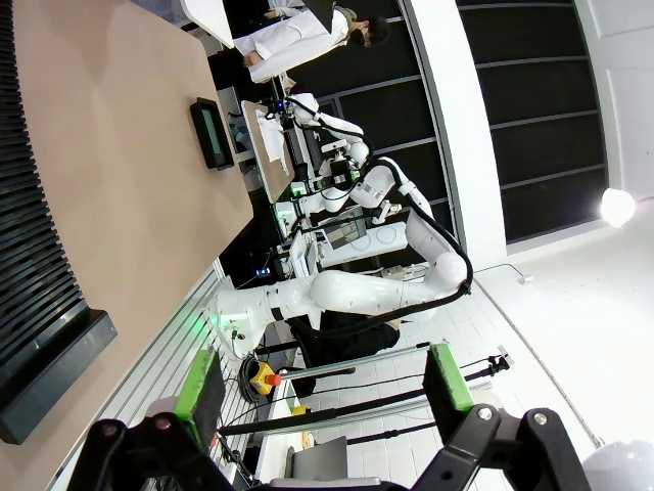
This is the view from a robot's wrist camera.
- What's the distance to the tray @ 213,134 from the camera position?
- About 3 ft.
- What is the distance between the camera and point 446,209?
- About 16 ft.
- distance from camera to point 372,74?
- About 14 ft.
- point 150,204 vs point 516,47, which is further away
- Point 516,47.
